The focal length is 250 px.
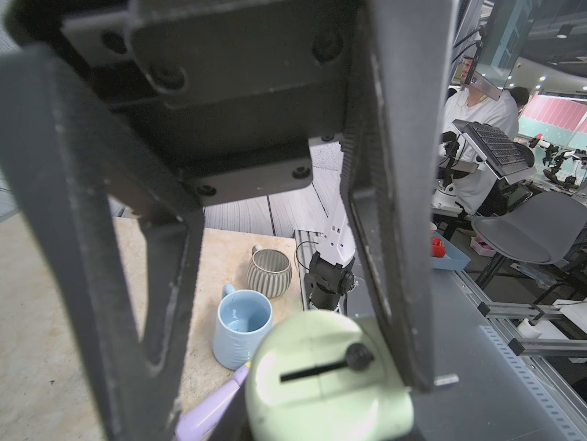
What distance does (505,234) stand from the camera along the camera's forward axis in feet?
3.968

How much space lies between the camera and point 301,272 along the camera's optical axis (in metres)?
0.632

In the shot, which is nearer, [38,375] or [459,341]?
[38,375]

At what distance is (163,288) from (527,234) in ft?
5.528

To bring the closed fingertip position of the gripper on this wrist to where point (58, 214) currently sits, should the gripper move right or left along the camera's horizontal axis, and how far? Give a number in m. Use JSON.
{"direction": "left", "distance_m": 0.048}

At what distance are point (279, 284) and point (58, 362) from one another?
0.359 meters

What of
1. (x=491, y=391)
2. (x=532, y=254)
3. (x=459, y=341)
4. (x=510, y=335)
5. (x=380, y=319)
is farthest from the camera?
(x=532, y=254)

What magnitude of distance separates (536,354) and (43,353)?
3.202 ft

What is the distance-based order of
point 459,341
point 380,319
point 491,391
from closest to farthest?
1. point 380,319
2. point 491,391
3. point 459,341

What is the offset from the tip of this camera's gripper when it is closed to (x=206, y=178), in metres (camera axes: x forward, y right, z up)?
(0.003, -0.038, 0.070)

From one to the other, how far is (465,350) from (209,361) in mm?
544

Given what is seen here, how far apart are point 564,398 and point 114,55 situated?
82.0cm

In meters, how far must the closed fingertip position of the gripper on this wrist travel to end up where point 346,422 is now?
0.045

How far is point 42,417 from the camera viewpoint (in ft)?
1.045

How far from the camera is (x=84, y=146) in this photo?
0.052m

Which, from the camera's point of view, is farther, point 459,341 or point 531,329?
point 531,329

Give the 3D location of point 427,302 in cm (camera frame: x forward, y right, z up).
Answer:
(5.4, 3.1, -1.8)

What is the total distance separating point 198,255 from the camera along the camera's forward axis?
9.3 cm

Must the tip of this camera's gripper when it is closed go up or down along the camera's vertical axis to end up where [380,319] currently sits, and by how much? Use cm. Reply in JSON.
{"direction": "up", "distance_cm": 2.8}

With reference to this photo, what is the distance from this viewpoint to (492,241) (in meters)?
1.173

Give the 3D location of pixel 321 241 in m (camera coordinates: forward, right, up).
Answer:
(0.477, 0.057, -0.040)

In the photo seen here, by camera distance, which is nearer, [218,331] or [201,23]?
[201,23]

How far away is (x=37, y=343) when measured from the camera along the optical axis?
1.286 ft

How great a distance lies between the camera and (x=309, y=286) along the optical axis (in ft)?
1.874

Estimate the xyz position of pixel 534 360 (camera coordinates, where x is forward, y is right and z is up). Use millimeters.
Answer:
(527, 566, -307)

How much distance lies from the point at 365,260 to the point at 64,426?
450 mm

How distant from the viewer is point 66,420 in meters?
0.319
